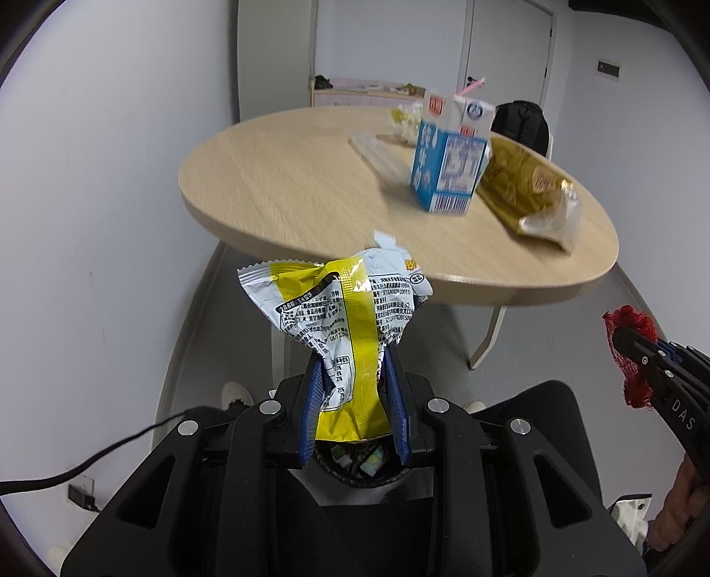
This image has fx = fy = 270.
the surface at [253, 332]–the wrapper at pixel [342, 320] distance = 39.0 in
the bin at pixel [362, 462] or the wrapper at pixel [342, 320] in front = The wrapper
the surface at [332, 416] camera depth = 4.1 in
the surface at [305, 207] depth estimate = 8.9 in
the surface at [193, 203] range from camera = 9.3 in
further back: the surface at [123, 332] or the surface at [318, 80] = The surface at [318, 80]
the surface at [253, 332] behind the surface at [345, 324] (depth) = 35.5 in
